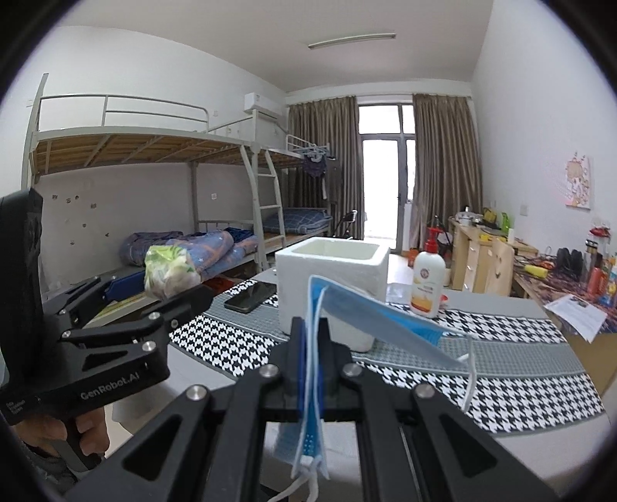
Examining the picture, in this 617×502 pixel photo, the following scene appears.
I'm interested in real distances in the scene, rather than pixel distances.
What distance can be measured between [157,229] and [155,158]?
0.770 m

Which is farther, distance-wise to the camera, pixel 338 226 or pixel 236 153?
pixel 338 226

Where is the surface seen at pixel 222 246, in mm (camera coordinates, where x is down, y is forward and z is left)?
(-125, 1685, 644)

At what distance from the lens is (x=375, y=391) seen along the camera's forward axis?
6.6cm

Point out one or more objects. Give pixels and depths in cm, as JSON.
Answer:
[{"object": "foam box", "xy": [332, 270], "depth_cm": 36.0}]

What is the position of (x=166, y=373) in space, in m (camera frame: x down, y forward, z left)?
(0.053, 0.089, 0.068)

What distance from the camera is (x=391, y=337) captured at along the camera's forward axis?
0.129 meters

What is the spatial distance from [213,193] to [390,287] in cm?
279.6

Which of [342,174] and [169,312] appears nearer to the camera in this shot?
[169,312]

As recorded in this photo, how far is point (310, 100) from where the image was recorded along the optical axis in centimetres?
362.4

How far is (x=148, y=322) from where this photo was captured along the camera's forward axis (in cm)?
10.0

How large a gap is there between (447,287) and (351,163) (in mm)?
2446

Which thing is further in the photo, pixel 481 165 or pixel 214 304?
pixel 481 165

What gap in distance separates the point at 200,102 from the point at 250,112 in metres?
0.923

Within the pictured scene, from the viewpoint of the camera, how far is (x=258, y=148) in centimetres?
200.1

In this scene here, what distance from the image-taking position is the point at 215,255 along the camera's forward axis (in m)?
1.583

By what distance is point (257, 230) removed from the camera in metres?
1.994

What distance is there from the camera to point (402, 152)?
11.028 feet
